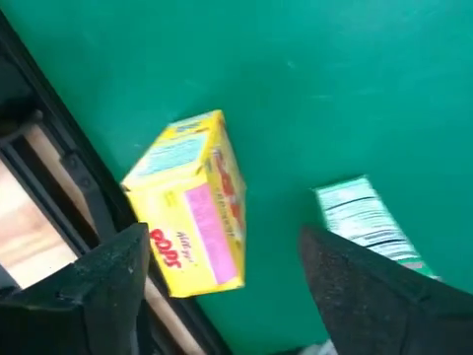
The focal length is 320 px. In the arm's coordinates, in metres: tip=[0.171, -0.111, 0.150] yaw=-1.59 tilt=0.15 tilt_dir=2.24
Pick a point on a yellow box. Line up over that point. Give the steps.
Yellow box: at (191, 205)
Where the gripper would land: (232, 116)
Offset right in the image ≈ -0.018 m
Offset up in the image ≈ -0.014 m
Image right, in the arm's axes = (cos(yaw), sin(yaw)) = (cos(-1.59), sin(-1.59)) = (-0.019, -1.000)
Image up, in the arm's axes = (-sin(yaw), cos(yaw)) = (1.000, -0.019)
Move = offset right × image right + offset up × image up = -0.018 × (-0.019, -1.000) + (-0.014) × (1.000, -0.019) = (-0.014, 0.018) m
Target = tip + move = (0.171, -0.111) + (-0.014, 0.018) = (0.157, -0.093) m
Distance to move = √((-0.014)² + 0.018²) = 0.023 m
Already lined up (within 0.02 m)? 0.023 ≥ 0.02, so no
